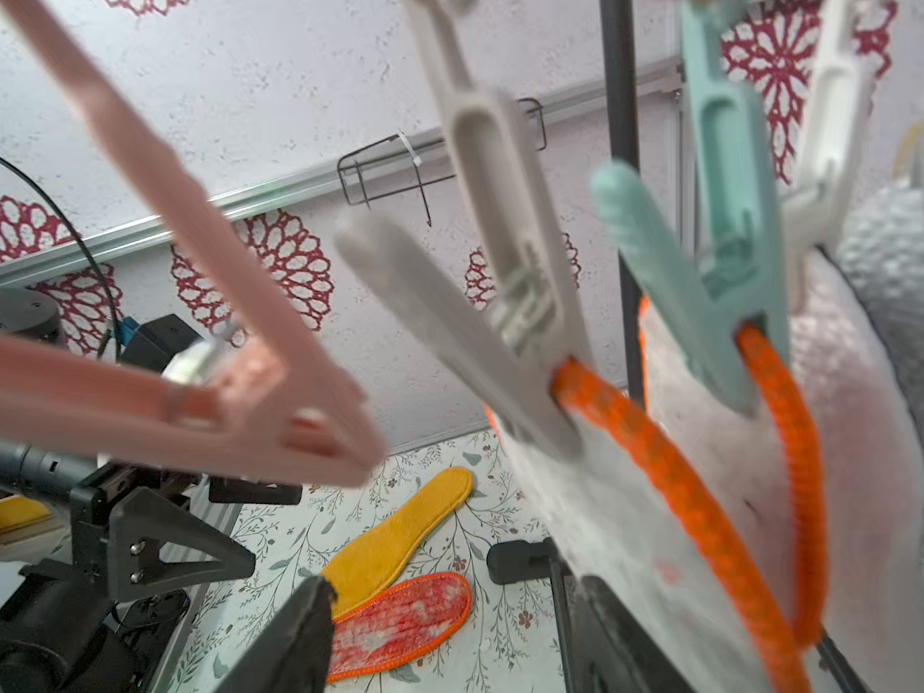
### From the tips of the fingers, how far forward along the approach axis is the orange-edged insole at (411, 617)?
0.210 metres

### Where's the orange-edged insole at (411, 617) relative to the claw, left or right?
Left

